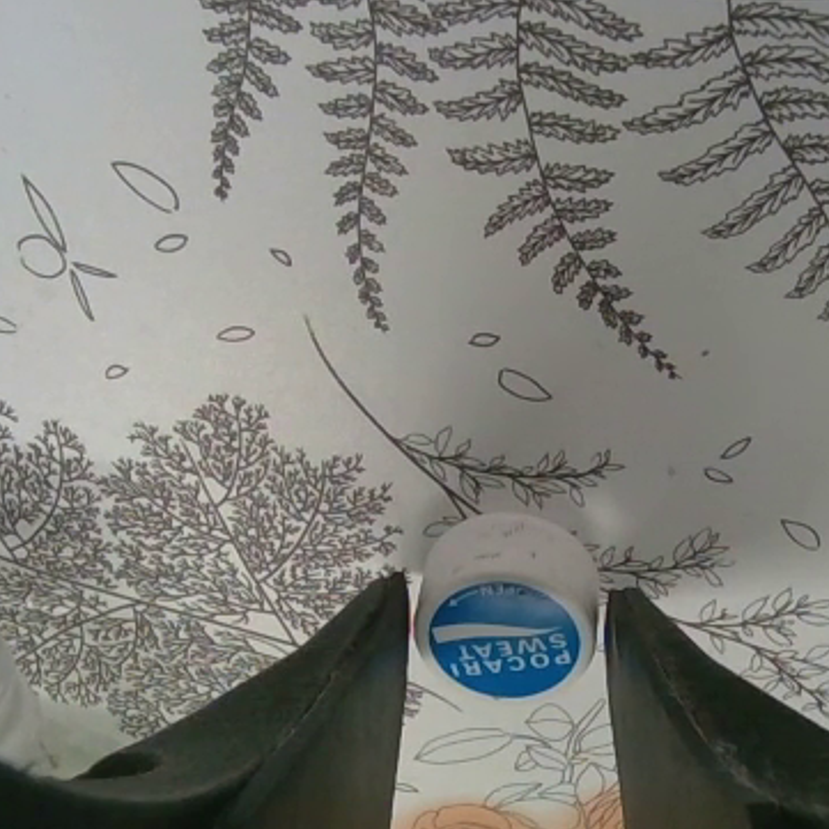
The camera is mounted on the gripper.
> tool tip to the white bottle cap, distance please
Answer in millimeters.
I estimate 10 mm.
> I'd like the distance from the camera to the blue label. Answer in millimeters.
Roughly 144 mm.
